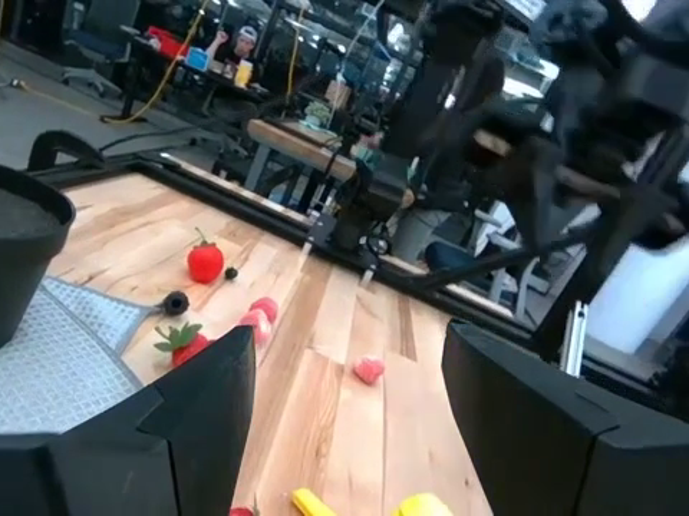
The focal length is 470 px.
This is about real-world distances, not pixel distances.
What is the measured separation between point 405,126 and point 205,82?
147.83 inches

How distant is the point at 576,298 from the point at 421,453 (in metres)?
0.480

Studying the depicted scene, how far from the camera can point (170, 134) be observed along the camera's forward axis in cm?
410.1

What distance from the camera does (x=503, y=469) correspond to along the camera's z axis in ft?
0.269

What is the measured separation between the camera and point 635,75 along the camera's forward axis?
348 mm

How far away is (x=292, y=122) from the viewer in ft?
7.638

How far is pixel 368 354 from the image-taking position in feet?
1.730

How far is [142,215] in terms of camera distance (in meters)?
0.596

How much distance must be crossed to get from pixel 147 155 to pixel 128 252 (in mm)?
353

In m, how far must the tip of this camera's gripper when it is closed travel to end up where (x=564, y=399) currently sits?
0.051

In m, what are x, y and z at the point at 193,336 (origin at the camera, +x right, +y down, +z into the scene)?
(-0.120, 0.062, 0.359)

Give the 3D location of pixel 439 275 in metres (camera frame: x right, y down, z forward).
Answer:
(0.156, 0.030, 0.787)

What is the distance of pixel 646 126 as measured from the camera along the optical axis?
33.8 cm

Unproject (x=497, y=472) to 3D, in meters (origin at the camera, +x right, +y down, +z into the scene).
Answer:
(0.027, 0.038, 0.084)

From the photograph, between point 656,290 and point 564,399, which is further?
point 656,290

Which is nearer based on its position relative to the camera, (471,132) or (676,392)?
(471,132)

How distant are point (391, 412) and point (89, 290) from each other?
0.984ft

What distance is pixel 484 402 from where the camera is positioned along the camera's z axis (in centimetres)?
8.8

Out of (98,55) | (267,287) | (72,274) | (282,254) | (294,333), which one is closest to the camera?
(72,274)

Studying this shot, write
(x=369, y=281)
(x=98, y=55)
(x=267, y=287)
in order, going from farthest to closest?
1. (x=98, y=55)
2. (x=369, y=281)
3. (x=267, y=287)

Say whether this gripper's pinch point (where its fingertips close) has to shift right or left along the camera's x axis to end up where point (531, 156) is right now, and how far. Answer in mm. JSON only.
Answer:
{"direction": "right", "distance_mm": 135}

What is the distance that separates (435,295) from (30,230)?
61.8 centimetres

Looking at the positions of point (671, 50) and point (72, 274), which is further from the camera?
point (72, 274)

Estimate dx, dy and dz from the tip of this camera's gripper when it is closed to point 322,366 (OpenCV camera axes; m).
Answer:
(-0.023, 0.088, 0.353)

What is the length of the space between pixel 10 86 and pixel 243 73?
6.157ft

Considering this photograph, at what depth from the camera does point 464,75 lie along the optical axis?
2.166ft

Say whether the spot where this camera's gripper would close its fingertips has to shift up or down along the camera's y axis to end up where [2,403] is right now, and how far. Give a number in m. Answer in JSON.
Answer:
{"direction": "down", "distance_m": 0.066}
